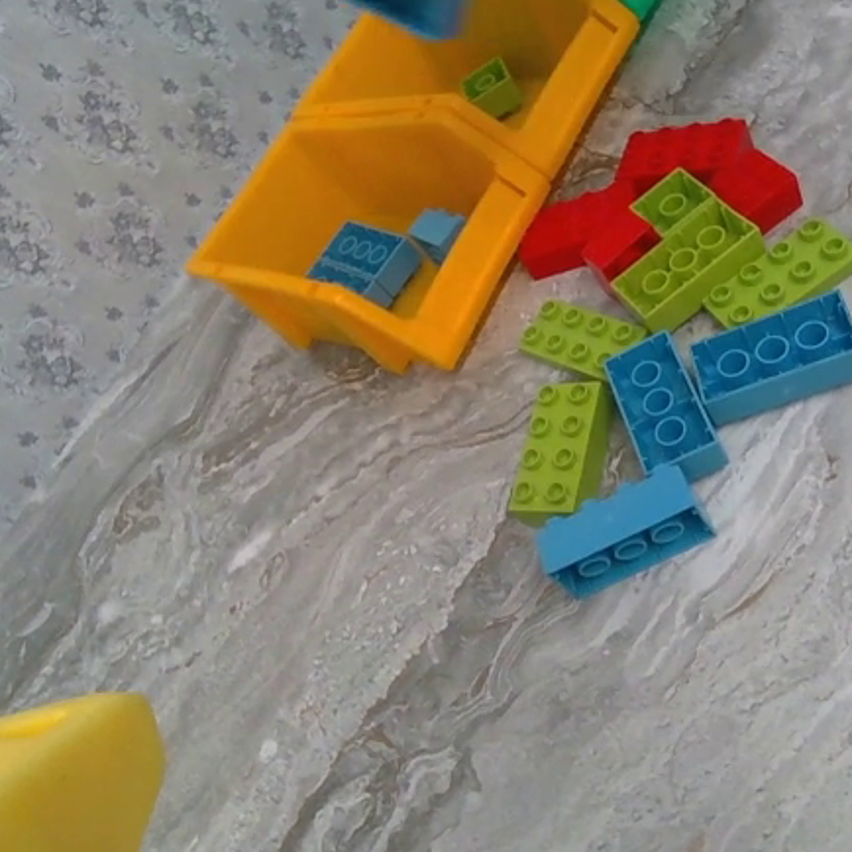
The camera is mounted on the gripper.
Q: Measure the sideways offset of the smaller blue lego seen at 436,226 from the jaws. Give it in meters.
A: Left 0.057 meters.
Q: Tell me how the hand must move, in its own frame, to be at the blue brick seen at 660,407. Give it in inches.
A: Right 2.1 inches, down 2.1 inches and forward 9.3 inches.
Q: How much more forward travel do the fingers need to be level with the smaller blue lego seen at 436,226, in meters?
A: 0.372 meters.
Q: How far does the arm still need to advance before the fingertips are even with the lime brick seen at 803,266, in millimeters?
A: 265 millimeters.
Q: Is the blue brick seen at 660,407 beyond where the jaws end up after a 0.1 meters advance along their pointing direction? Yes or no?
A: Yes.
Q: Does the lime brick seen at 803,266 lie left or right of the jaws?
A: Right.
